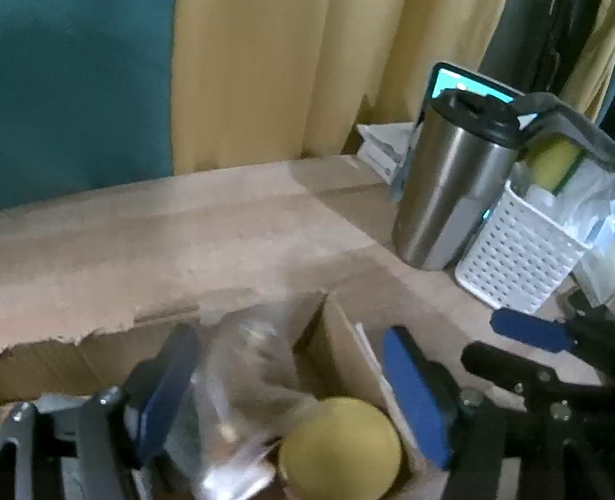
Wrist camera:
1. what depth is pixel (466,432) at
(Unit: inches) Digits only.
3
2. camera to pixel (470,326) longer than camera to pixel (276,459)? (yes/no)
yes
3. how far away is pixel (98,269) from the camera in this shot
(Unit: inches) Digits only.
10
4. What's the z-distance of pixel (495,388) from the camera (inches)? Digits only.
9
5. What distance separates pixel (532,102) from the camera (inches)? Digits only.
9
